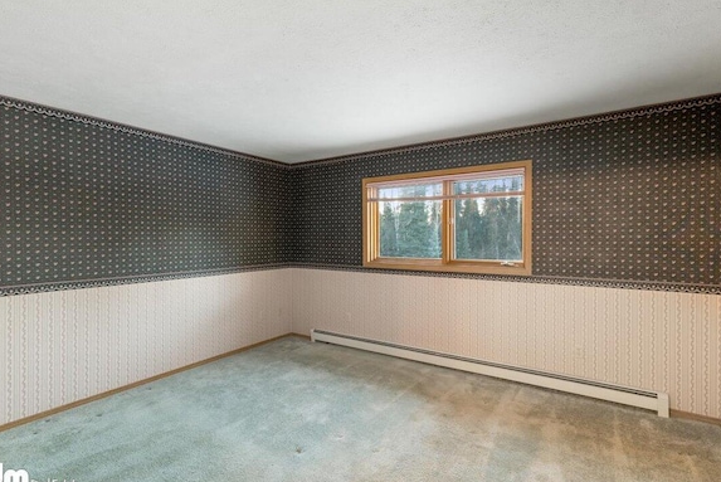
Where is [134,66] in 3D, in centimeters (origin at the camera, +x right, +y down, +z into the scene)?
(-133, -103, 220)

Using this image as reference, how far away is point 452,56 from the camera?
2.03 m

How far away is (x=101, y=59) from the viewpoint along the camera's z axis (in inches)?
84.0

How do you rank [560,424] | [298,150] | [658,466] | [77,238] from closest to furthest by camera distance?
1. [658,466]
2. [560,424]
3. [77,238]
4. [298,150]

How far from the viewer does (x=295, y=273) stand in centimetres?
507

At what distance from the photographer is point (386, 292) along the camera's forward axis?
4.21 meters

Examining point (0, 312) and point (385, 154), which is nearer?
point (0, 312)

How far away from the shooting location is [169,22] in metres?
1.74

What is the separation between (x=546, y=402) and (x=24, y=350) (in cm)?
409

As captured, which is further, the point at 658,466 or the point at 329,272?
the point at 329,272

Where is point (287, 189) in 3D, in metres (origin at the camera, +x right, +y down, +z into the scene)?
(-1.01, -0.71, 5.08)

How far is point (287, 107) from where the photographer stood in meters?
2.88

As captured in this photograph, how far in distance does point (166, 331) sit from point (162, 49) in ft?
8.93

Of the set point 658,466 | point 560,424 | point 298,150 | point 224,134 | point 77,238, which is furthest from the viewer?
point 298,150

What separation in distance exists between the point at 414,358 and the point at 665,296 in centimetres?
230

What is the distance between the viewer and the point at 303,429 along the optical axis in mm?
2538

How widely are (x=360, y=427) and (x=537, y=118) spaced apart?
288 cm

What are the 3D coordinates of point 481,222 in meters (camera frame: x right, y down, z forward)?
(1.25, -0.19, 3.69)

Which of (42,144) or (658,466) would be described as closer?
(658,466)

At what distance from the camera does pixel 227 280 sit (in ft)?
14.1

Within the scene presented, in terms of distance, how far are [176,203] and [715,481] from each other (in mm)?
4620

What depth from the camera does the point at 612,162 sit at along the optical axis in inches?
114

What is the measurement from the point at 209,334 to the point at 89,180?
6.23 ft
